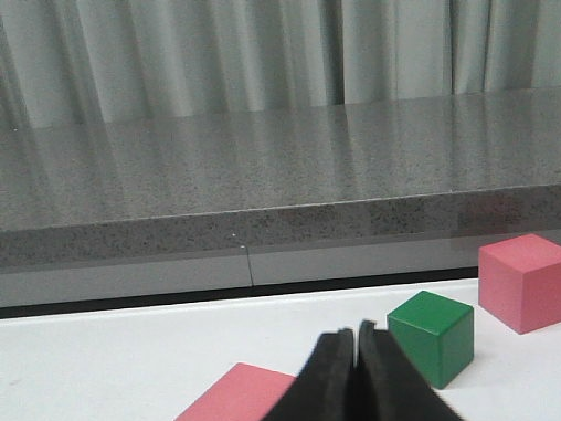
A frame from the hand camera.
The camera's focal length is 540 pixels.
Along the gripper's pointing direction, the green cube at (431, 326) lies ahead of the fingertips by 249 mm.
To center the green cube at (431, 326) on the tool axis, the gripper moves 60 mm to the right and 122 mm down.
